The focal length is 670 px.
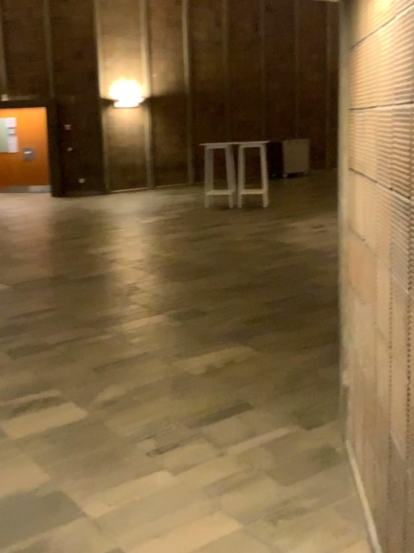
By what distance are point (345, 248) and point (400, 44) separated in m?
1.25

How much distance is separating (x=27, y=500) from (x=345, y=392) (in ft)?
4.80

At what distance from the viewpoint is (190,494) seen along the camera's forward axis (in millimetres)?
2901

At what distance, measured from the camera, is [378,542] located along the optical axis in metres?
2.41

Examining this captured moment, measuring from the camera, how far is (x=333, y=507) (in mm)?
2789

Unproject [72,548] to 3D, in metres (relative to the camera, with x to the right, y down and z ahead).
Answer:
(-0.50, 1.00, 2.56)

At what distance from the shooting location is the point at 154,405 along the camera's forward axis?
12.4ft

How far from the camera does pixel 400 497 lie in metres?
1.97

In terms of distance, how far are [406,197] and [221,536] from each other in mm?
1523

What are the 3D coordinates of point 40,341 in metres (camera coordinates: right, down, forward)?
(-1.20, 0.47, 4.84)

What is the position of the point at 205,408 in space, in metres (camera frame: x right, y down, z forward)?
(-0.01, 0.71, 3.73)

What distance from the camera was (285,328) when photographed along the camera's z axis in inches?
197

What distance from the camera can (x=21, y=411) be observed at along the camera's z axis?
12.3 feet

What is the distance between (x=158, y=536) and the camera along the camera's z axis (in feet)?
8.62

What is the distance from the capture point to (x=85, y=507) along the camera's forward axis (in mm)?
2819
